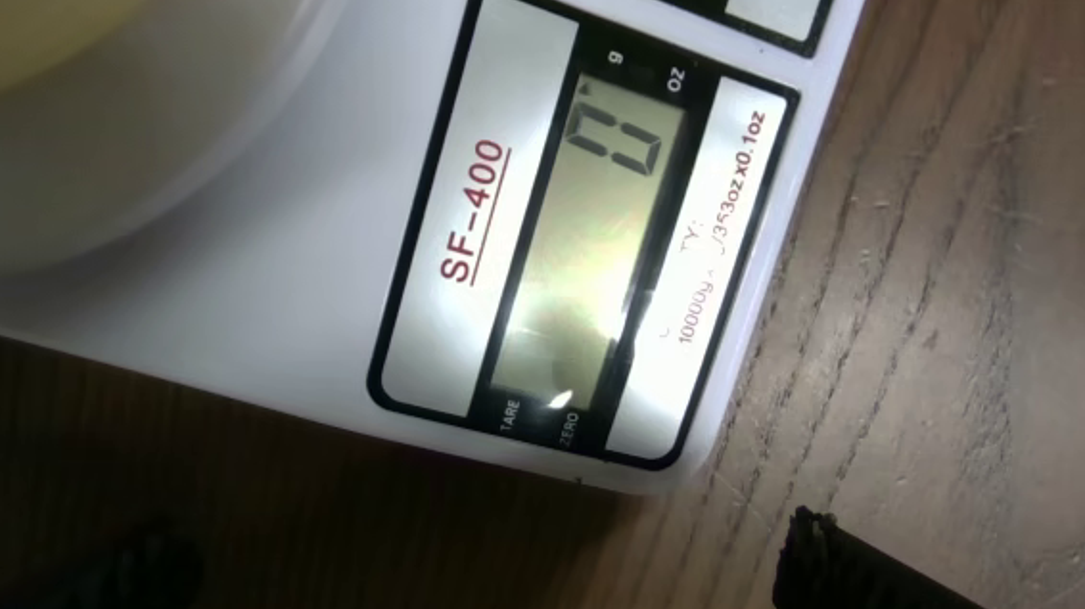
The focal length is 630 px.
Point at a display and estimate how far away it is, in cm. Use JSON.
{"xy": [620, 133], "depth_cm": 10.0}
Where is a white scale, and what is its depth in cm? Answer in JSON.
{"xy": [459, 278], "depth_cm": 9.9}
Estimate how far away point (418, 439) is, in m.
0.10
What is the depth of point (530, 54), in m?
0.10
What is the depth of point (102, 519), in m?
0.12
